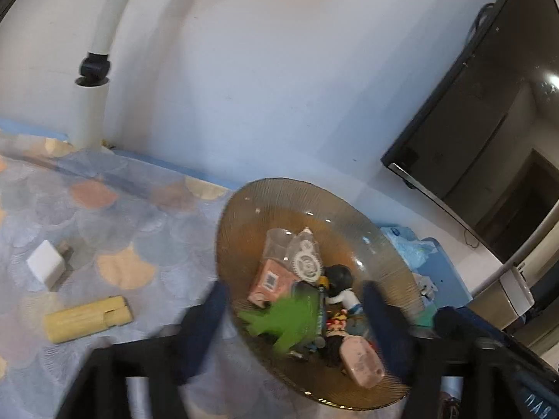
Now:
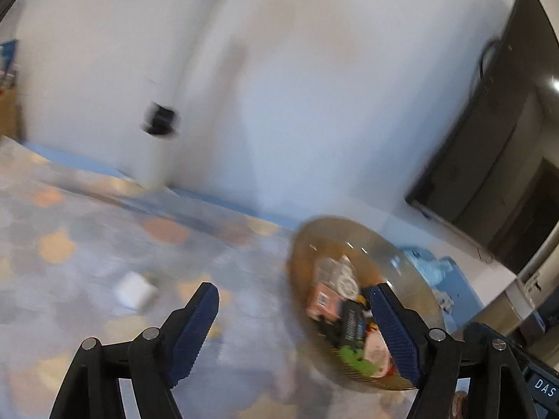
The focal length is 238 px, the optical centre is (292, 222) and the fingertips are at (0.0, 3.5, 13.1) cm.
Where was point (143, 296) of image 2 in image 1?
[54, 268]
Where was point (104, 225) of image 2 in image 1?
[32, 190]
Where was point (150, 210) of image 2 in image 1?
[80, 172]
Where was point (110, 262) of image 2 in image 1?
[32, 231]
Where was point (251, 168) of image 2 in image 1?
[197, 123]
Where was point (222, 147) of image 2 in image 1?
[166, 100]
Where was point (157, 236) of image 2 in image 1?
[82, 200]
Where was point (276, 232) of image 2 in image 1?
[221, 195]
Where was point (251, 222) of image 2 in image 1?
[192, 184]
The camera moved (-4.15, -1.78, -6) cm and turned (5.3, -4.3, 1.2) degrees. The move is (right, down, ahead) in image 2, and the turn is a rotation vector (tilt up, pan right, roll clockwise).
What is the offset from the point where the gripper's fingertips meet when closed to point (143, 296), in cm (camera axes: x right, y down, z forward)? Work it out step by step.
Match in image 1: (54, 268)
Lens distortion: too large to triangulate
Depth ≈ 18.1 cm
Right of the camera ≈ -13.8 cm
Down from the camera ≈ 6.8 cm
Offset = (right, down, depth) - fingertips = (-13.8, 6.8, 18.1) - (0.0, 3.5, 13.1) = (-13.8, 3.3, 5.0) cm
Between the fingers? no
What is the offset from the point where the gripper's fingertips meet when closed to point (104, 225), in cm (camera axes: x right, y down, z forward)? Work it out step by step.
Match in image 1: (32, 190)
Lens distortion: too large to triangulate
Depth ≈ 21.1 cm
Right of the camera ≈ -21.7 cm
Down from the camera ≈ 0.3 cm
Offset = (right, down, depth) - fingertips = (-21.7, 0.3, 21.1) - (0.0, 3.5, 13.1) = (-21.7, -3.2, 8.0) cm
Between the fingers? no
